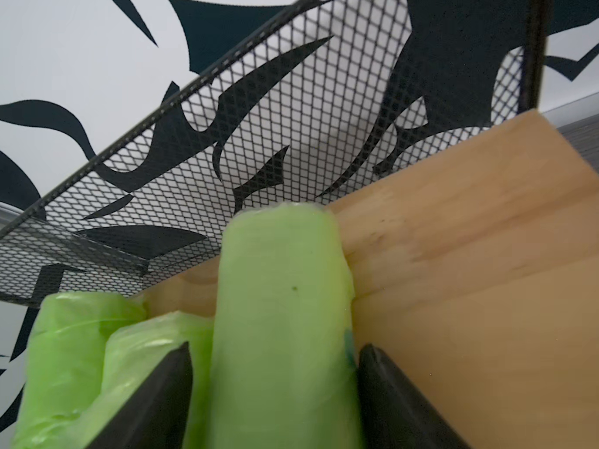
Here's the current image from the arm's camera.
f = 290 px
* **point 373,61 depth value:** 23.0 cm
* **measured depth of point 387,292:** 11.9 cm
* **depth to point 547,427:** 9.2 cm
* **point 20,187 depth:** 28.8 cm
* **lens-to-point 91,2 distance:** 16.1 cm
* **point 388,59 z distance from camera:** 23.0 cm
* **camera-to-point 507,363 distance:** 9.9 cm
